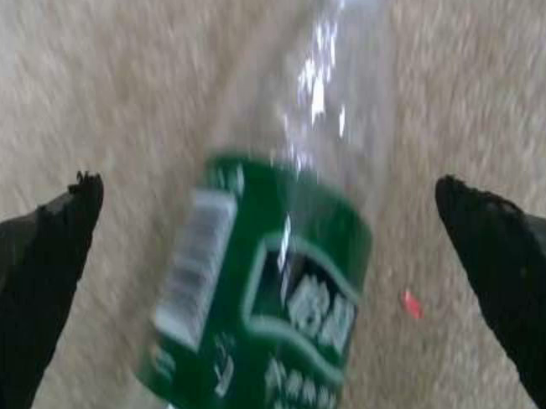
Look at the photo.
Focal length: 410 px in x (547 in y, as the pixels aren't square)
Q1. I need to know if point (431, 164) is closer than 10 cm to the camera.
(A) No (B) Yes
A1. A

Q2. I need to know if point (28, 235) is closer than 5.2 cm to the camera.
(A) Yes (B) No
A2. B

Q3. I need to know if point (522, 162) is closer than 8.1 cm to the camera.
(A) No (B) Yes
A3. A

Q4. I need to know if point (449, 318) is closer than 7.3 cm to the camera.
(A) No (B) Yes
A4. A

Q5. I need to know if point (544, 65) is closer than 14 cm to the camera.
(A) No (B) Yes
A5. A

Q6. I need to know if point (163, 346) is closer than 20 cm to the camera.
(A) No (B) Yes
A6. B

